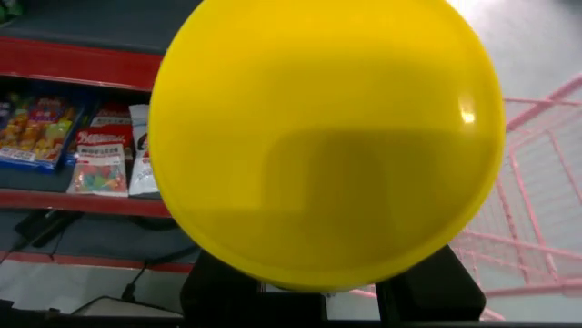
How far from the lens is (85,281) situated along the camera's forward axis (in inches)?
39.98

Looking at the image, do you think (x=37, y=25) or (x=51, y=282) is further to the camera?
(x=51, y=282)

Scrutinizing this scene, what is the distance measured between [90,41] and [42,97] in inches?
23.59

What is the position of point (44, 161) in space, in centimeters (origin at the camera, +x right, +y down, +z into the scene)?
(-55.5, -0.4, 66.9)

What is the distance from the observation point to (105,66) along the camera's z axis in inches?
12.56

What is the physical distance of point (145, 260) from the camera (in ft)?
3.24

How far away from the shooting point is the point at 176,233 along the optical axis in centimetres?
103.0

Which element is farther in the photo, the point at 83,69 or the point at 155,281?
the point at 155,281

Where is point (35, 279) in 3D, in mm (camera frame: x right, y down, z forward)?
(-861, 394, 1006)

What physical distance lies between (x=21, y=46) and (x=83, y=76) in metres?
0.06

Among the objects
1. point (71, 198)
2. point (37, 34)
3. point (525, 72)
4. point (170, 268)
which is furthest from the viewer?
point (525, 72)

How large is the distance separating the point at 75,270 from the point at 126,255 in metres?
0.21

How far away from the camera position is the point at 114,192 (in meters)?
0.67

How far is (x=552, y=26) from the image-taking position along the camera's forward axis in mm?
1940

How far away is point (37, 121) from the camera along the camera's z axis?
71.2 cm

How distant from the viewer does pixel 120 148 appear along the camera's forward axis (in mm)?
693

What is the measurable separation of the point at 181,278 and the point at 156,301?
0.333 feet
